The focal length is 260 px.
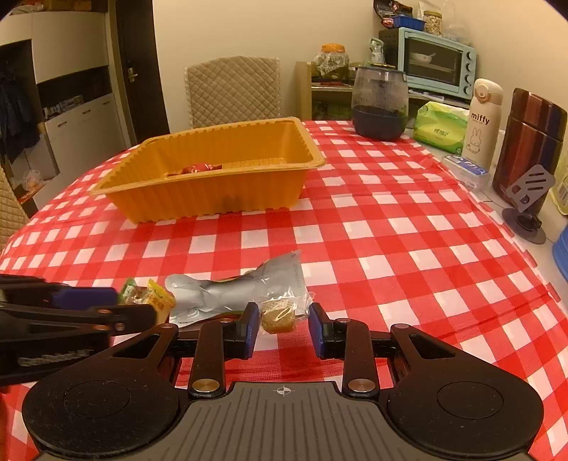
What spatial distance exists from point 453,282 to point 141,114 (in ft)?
11.458

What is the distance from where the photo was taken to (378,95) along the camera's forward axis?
457mm

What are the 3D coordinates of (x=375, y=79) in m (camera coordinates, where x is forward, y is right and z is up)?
(0.444, 0.187, 0.338)

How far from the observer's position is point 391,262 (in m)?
0.241

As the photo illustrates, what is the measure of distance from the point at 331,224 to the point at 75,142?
8.757 feet

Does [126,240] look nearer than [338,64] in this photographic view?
Yes

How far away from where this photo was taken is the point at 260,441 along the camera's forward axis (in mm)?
40

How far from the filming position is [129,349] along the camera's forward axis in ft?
0.229

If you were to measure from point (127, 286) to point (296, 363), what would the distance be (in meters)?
0.161

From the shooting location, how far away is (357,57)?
3.693 feet

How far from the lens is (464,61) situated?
0.830m

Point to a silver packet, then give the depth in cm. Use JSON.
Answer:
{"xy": [234, 292], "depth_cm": 19.4}

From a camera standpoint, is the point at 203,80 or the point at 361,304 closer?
the point at 361,304

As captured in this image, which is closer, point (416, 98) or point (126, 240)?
point (126, 240)

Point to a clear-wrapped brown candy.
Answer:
(280, 314)

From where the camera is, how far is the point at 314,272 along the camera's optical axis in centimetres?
23.7

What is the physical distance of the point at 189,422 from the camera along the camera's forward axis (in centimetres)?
4.3

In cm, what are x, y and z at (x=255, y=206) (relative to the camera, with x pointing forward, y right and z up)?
(30.7, -3.3, 4.5)

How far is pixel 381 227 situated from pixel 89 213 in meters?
0.423
